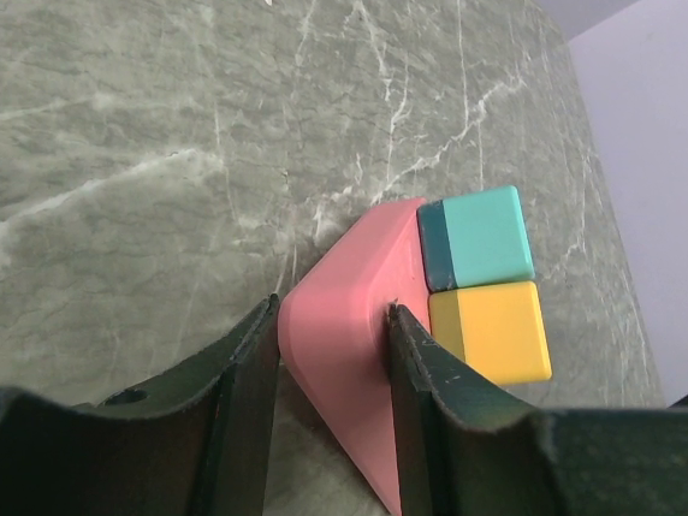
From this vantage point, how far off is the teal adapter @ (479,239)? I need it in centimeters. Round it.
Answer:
19 centimeters or so.
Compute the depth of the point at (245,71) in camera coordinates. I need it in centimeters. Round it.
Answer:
About 22 centimeters from the camera.
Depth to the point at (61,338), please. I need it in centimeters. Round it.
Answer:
The point at (61,338) sits about 14 centimeters away.
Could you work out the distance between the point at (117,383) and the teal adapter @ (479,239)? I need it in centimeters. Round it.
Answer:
14 centimeters or so.
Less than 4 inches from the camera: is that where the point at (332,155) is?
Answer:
No
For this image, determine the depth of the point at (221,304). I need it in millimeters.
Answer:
182 millimeters, roughly.
